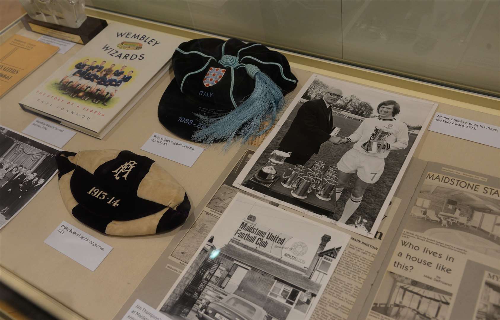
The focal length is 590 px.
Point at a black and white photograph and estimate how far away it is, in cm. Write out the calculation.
Location: (338, 152)
Edge pixels: (246, 191), (435, 107)
Apparent size = √((435 − 246)² + (191 − 107)²) = 207 px
Physical size ≈ 28.3 cm
Distance from the camera = focal length × physical size / apparent size = 590 × 28.3 / 207 = 80.7 cm
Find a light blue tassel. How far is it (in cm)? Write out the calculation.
Location: (244, 113)
Edge pixels: (203, 143), (278, 87)
Apparent size = √((278 − 203)² + (143 − 87)²) = 94 px
Physical size ≈ 13.7 cm
Distance from the camera = focal length × physical size / apparent size = 590 × 13.7 / 94 = 86.0 cm
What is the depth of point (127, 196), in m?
0.78
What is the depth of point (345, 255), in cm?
72.1
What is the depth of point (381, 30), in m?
0.85
